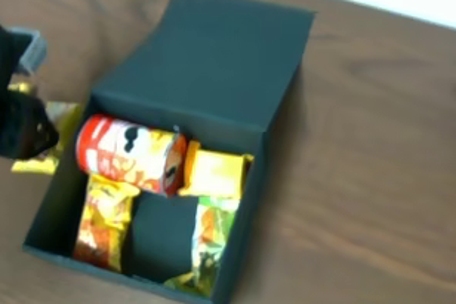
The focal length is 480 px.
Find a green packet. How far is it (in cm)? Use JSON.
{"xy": [216, 211], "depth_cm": 52.6}
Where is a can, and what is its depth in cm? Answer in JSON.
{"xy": [131, 152], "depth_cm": 50.0}
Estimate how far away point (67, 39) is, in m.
0.65
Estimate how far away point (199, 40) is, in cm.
62.4
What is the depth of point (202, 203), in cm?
53.7
